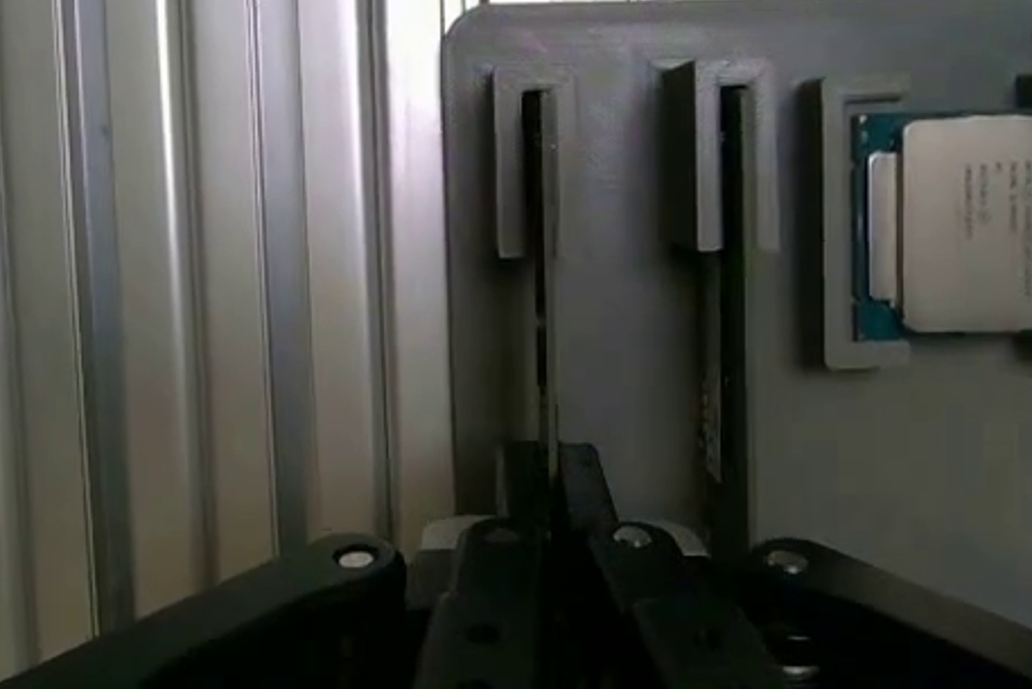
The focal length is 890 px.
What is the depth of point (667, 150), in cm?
18.2
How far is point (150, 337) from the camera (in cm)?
18.9
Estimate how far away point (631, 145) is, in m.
0.184
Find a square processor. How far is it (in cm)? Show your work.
Pixel: (981, 211)
Endpoints: (980, 114), (987, 333)
Apparent size = sqrt((987 - 980)^2 + (333 - 114)^2) = 219 px
Physical size ≈ 4.3 cm
Distance = focal length * physical size / apparent size = 890 * 4.3 / 219 = 17.5 cm
